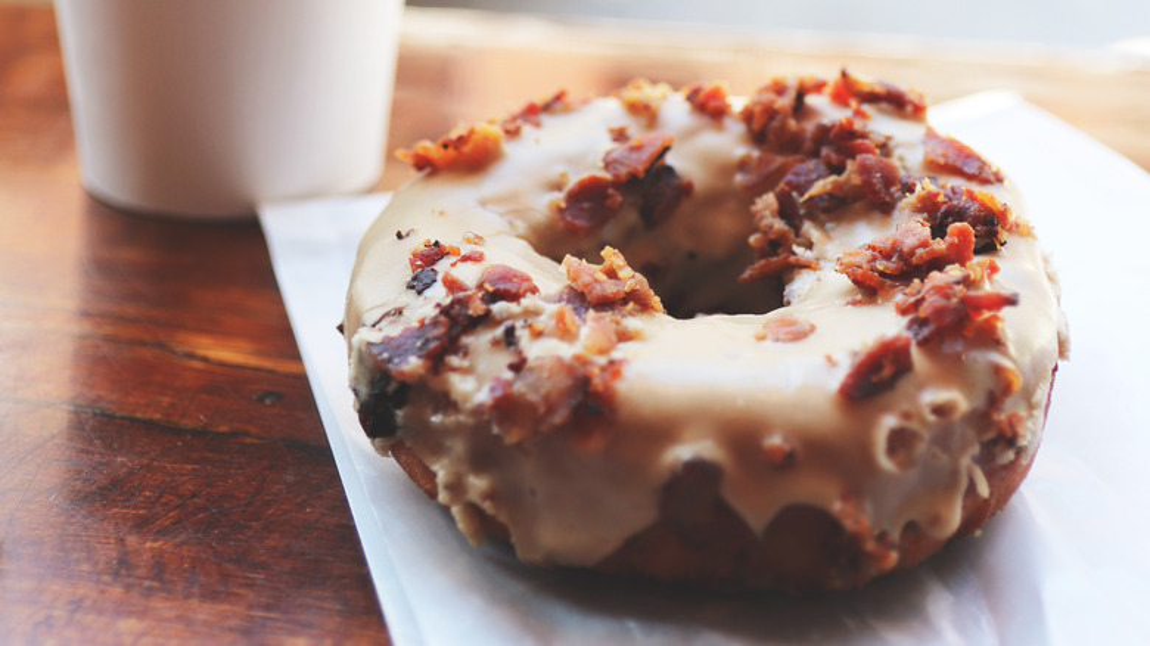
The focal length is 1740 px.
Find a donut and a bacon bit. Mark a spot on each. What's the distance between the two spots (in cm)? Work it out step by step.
Donut: pixel (708, 331), depth ≈ 23.6 cm
Bacon bit: pixel (905, 255), depth ≈ 24.5 cm
Gap in the image plane ≈ 3.0 cm
Depth gap = 24.5 - 23.6 = 0.9 cm
Straight-line distance = √(gap in the image plane² + depth gap²) = √(3.0² + 0.9²) = 3.1 cm
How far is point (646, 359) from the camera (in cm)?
22.7
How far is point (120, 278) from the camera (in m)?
0.31
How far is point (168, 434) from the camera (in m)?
0.26
